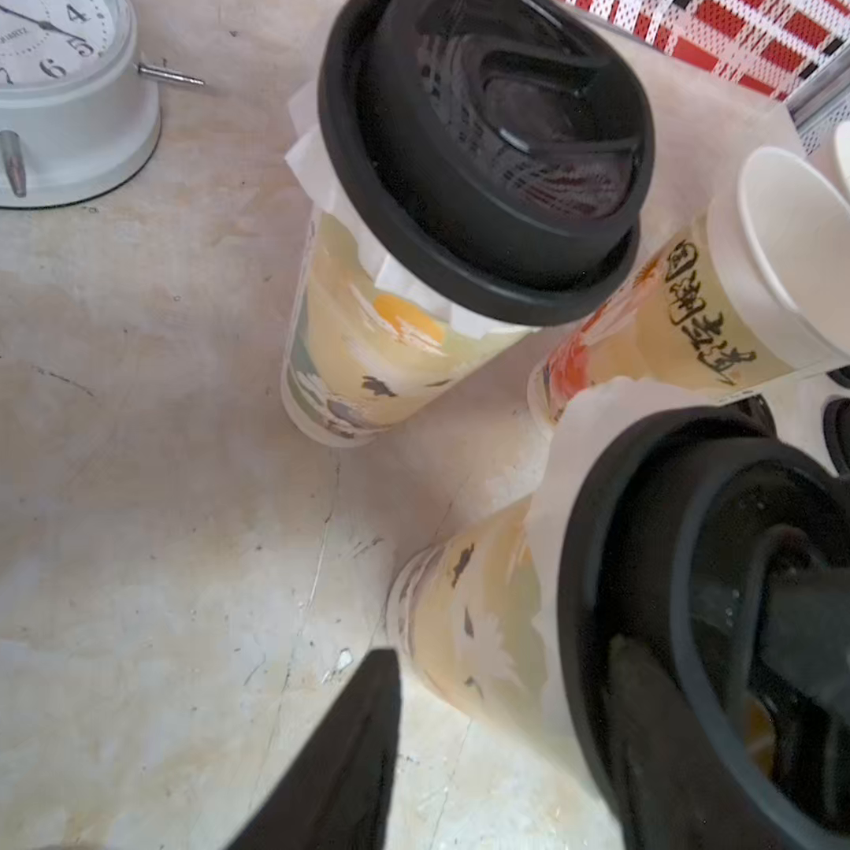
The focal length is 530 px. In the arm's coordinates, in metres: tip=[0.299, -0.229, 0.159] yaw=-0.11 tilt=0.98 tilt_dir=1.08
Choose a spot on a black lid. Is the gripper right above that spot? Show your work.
Black lid: at (677, 527)
Spot straight below the gripper: (320, 643)
Error right in the image ≈ 0.022 m
Error up in the image ≈ 0.022 m
Image right, in the arm's axes = (cos(yaw), sin(yaw)) = (cos(-0.11), sin(-0.11)) = (0.994, -0.110)
Image up, in the arm's axes = (-sin(yaw), cos(yaw)) = (0.110, 0.994)
Move = error right * image right + error up * image up = 0.022 * (0.994, -0.110) + 0.022 * (0.110, 0.994) = (0.024, 0.019) m
New position = tip + move = (0.299, -0.229) + (0.024, 0.019) = (0.323, -0.210) m
Distance to move = sqrt(0.024^2 + 0.019^2) = 0.031 m
Lined up (within 0.02 m)? 0.031 >= 0.02, so no
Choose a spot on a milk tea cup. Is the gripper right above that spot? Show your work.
Milk tea cup: at (472, 609)
Spot straight below the gripper: (320, 643)
Error right in the image ≈ 0.015 m
Error up in the image ≈ 0.011 m
Image right, in the arm's axes = (cos(yaw), sin(yaw)) = (cos(-0.11), sin(-0.11)) = (0.994, -0.110)
Image up, in the arm's axes = (-sin(yaw), cos(yaw)) = (0.110, 0.994)
Move = error right * image right + error up * image up = 0.015 * (0.994, -0.110) + 0.011 * (0.110, 0.994) = (0.016, 0.009) m
New position = tip + move = (0.299, -0.229) + (0.016, 0.009) = (0.315, -0.220) m
Distance to move = sqrt(0.016^2 + 0.009^2) = 0.018 m
Lined up (within 0.02 m)? 0.018 < 0.02, so yes
